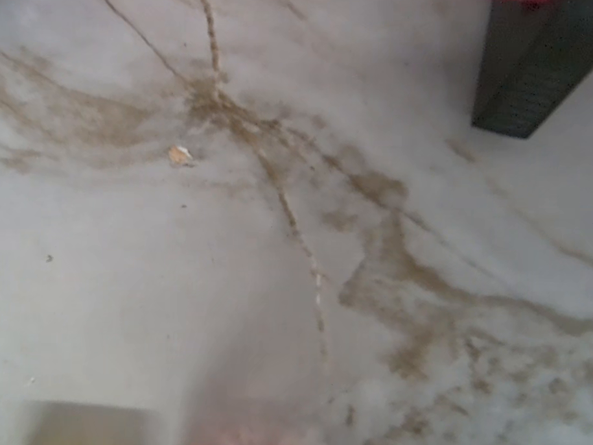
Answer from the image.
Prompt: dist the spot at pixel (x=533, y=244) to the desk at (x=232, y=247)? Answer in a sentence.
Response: A straight line from the spot at pixel (x=533, y=244) to the desk at (x=232, y=247) would be 71 mm long.

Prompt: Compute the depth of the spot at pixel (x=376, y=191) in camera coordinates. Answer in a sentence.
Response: The spot at pixel (x=376, y=191) has a depth from the camera of 110 mm.

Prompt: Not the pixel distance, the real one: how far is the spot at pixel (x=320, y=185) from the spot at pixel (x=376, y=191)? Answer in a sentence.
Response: From the spot at pixel (x=320, y=185) to the spot at pixel (x=376, y=191) it is 13 mm.

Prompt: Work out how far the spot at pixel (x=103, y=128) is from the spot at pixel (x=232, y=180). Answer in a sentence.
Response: A straight line from the spot at pixel (x=103, y=128) to the spot at pixel (x=232, y=180) would be 36 mm long.

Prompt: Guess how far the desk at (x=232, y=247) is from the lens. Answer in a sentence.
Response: Relative to the camera, the desk at (x=232, y=247) sits at a depth of 107 mm.

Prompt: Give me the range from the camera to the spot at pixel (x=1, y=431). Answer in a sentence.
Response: The distance between the lens and the spot at pixel (x=1, y=431) is 101 mm.

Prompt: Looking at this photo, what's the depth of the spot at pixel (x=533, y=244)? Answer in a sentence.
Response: Along the camera's viewing axis, the spot at pixel (x=533, y=244) is 110 mm out.

